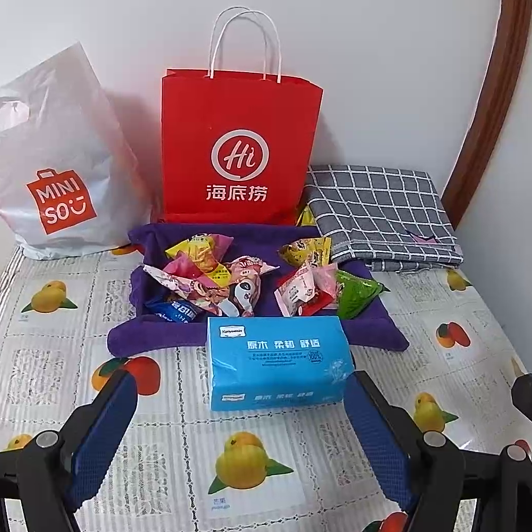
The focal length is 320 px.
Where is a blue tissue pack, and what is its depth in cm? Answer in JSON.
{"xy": [264, 361], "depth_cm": 31.0}
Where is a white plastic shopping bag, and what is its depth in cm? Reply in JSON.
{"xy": [49, 150], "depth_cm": 32.3}
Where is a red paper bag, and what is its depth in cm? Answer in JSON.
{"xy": [238, 133], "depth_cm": 40.9}
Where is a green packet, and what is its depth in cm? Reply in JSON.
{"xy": [355, 292], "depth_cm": 39.6}
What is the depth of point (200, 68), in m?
0.417
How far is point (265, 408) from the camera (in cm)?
33.3
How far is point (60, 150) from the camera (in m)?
0.329
